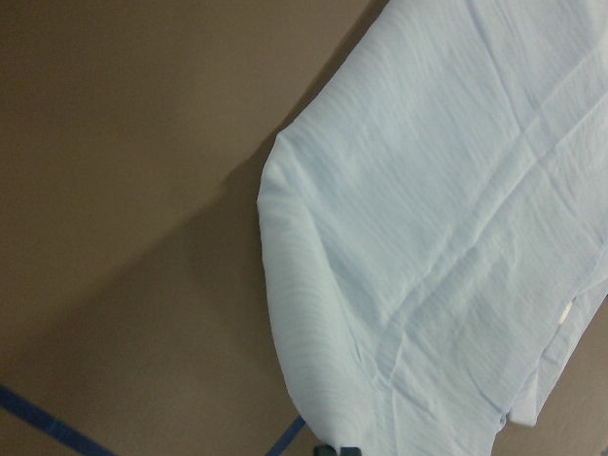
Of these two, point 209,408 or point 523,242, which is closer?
point 209,408

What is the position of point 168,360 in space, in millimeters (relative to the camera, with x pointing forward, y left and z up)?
(293, 88, -86)

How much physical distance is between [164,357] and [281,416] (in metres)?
0.103

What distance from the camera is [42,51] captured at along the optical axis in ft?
0.785

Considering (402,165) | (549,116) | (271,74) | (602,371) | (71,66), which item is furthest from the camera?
(602,371)

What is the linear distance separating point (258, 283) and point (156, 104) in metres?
0.131

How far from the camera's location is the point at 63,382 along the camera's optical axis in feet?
0.884

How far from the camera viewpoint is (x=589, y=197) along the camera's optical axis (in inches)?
17.72

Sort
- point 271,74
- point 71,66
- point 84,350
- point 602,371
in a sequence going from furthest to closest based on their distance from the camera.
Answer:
point 602,371, point 271,74, point 84,350, point 71,66

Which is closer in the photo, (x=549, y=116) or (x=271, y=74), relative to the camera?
(x=271, y=74)

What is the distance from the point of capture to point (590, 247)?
46.5 cm

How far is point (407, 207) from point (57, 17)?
0.257 meters

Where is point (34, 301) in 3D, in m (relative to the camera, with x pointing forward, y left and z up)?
(0.256, 0.153, -0.042)

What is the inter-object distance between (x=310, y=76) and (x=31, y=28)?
163mm

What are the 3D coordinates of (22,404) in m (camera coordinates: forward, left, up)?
(0.261, 0.163, -0.103)

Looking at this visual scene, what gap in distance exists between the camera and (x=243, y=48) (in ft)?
0.933

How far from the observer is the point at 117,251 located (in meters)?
0.270

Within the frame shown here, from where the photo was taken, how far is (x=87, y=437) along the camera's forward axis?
0.279 m

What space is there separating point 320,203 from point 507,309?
0.760 ft

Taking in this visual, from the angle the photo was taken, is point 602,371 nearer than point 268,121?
No

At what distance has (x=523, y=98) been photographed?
389 mm

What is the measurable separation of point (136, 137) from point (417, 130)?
203mm

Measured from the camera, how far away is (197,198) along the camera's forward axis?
11.24 inches
